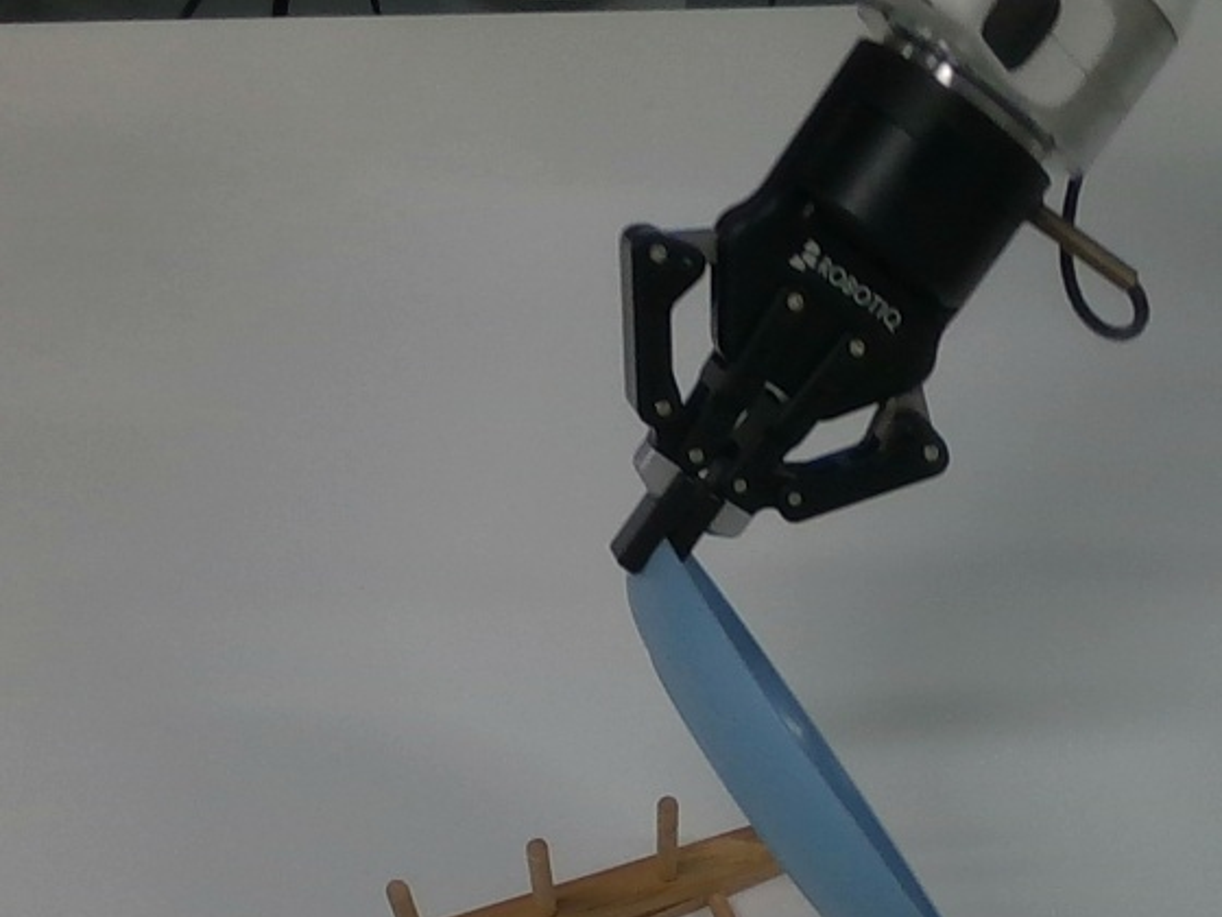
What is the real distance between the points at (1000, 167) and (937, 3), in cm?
6.3
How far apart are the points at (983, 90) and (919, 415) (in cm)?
10.6
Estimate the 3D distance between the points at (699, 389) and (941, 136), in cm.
11.2
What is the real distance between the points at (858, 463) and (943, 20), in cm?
14.2
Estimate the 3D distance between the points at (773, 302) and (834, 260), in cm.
2.5
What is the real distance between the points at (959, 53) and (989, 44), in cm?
2.8
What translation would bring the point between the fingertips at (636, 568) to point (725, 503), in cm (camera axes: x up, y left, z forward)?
2.1, -3.0, -0.9
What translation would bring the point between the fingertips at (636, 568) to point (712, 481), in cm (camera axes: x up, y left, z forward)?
2.8, -2.5, -1.1
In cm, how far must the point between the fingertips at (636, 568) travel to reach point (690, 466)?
4.2
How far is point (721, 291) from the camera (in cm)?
61.1
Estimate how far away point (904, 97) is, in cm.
58.1
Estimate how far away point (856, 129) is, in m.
0.59
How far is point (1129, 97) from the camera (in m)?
0.60
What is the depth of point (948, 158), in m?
0.58
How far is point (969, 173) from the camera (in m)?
0.58
